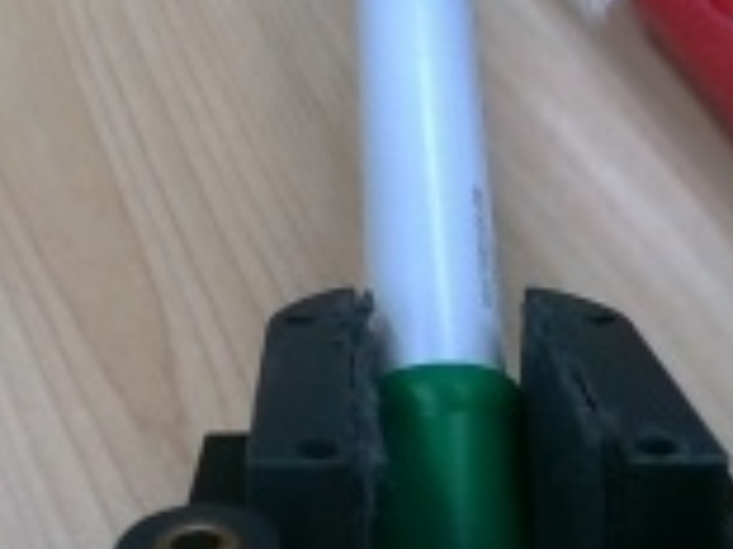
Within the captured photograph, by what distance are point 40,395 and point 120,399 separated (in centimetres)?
1.1

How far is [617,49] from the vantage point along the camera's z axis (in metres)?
0.161

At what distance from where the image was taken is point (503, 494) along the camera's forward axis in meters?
0.088

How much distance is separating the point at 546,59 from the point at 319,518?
0.350ft

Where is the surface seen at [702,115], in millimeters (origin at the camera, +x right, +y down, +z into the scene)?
(50, -24, 155)

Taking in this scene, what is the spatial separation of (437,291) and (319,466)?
0.030 metres

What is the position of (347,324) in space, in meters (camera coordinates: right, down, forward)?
(-0.002, 0.005, 0.093)

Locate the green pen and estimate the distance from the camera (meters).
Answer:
(427, 210), 0.101 meters

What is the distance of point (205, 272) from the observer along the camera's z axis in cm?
14.2

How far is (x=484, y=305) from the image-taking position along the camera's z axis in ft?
0.322

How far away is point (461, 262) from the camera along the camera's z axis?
99 millimetres

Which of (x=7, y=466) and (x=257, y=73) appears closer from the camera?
(x=7, y=466)

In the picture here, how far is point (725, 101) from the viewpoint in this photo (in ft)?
0.480

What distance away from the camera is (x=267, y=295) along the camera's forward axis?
0.140 meters

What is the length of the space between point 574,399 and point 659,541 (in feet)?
0.042

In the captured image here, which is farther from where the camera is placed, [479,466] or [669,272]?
[669,272]

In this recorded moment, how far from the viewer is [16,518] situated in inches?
4.91

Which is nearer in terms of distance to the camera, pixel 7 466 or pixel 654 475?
pixel 654 475
